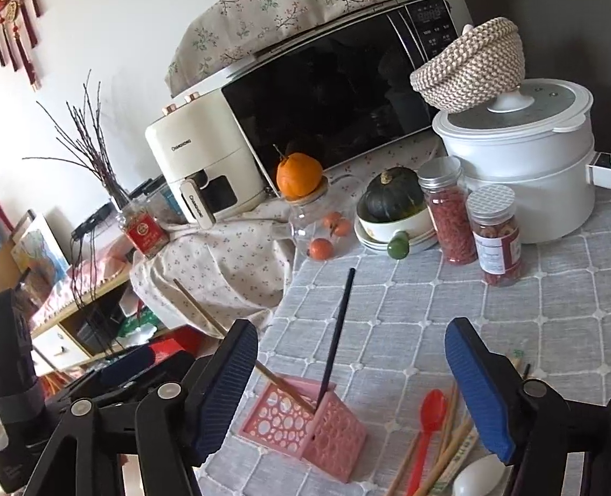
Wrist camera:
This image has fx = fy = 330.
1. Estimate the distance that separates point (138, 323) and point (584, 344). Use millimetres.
1090 millimetres
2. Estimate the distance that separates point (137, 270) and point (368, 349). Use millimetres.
701 millimetres
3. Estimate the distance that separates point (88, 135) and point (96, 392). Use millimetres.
967 millimetres
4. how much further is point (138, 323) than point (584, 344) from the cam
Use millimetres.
703 millimetres
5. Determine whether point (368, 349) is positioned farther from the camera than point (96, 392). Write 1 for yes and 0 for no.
1
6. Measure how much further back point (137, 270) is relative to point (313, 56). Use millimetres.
320 millimetres
